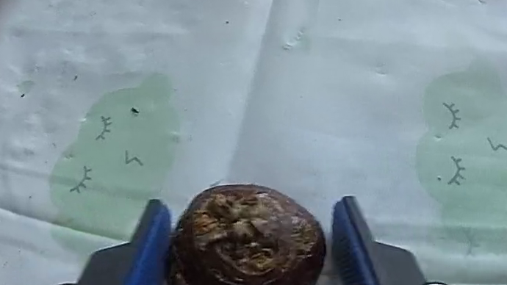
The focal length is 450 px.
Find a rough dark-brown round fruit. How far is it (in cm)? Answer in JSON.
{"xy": [245, 251], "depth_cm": 10.3}
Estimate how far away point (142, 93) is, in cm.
16.6
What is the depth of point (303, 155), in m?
0.143
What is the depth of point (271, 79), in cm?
16.4
